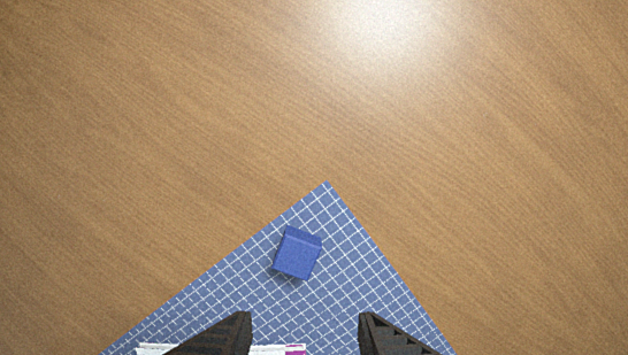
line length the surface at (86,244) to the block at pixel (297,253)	18.1 centimetres
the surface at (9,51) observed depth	23.7 centimetres
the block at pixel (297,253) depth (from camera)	23.6 centimetres
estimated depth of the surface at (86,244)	26.1 centimetres
